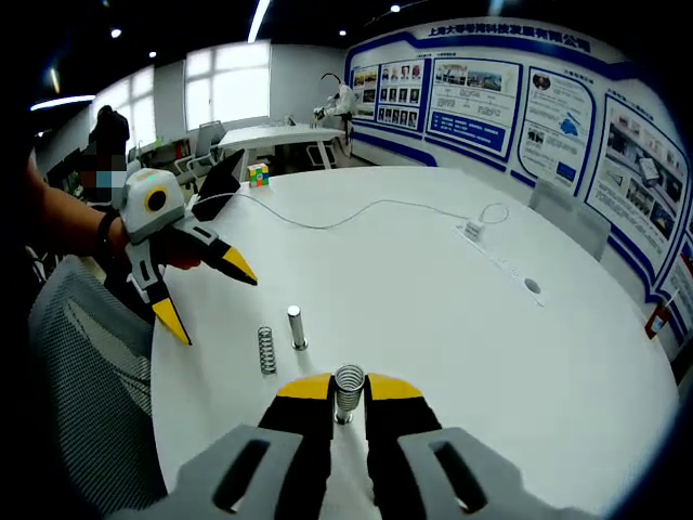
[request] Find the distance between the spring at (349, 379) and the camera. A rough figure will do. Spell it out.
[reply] Twelve centimetres
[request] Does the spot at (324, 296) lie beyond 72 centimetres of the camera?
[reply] No
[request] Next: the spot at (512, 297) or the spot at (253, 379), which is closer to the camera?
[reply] The spot at (253, 379)
